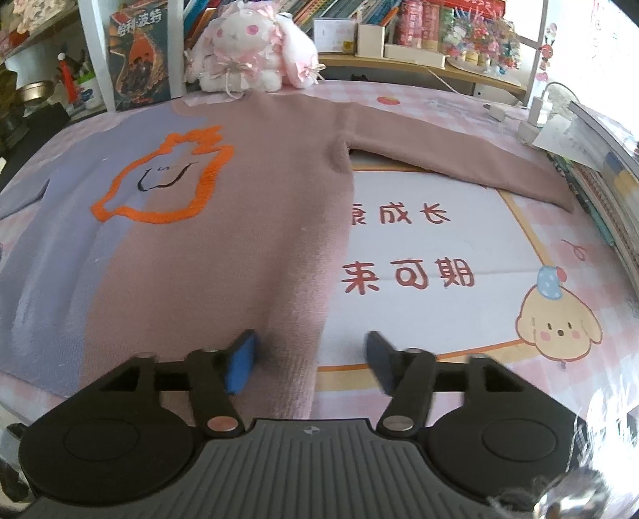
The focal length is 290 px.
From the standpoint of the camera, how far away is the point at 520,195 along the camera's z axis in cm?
26.0

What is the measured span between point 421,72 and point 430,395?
0.62 meters

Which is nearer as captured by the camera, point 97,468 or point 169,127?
point 97,468

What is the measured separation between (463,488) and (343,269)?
0.17m

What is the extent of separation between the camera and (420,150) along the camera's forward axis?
0.30 metres

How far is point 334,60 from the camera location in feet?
1.53

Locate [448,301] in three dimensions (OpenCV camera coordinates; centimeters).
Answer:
(9.3, 2.4, 18.4)

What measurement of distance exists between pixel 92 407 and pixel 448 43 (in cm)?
71.1

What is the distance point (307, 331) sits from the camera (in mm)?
152

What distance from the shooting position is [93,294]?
0.18 meters

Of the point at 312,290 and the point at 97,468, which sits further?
the point at 312,290

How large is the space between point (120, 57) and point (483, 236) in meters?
0.68

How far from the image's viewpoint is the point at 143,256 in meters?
0.20

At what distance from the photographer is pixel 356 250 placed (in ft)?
0.70

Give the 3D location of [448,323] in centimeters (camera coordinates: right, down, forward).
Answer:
(8.9, 3.7, 17.4)

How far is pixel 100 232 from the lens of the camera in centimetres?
22.0

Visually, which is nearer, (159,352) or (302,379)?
(302,379)
